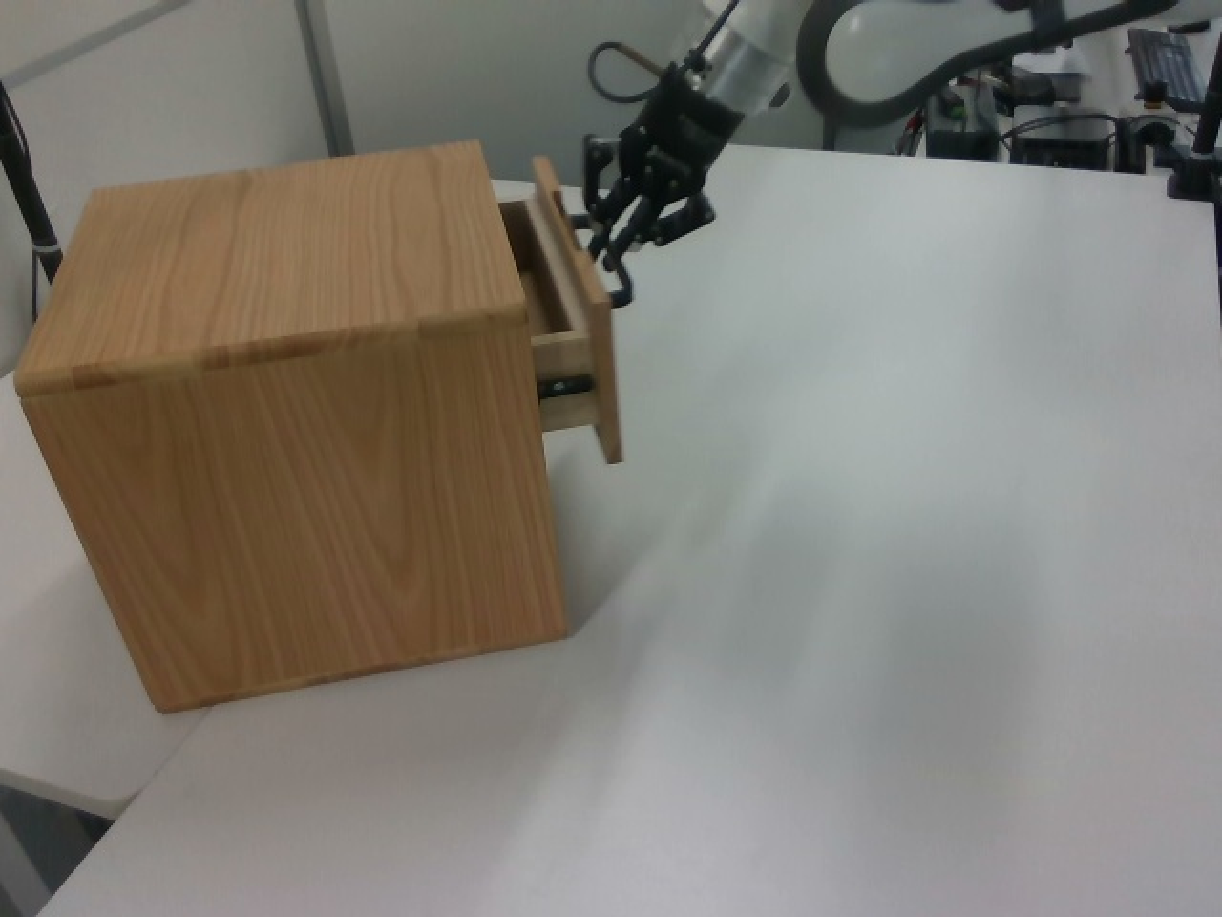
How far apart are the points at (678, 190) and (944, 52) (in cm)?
26.0
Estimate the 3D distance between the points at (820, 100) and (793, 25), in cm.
9.9
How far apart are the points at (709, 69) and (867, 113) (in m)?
0.146
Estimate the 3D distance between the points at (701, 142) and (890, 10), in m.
0.200
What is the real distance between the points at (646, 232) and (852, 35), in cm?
27.4
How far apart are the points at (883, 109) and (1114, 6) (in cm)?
15.8
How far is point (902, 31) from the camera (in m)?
0.775
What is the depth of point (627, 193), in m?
0.975
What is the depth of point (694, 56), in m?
0.898
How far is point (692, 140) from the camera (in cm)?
93.0
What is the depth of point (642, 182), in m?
0.969
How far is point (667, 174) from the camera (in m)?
0.974
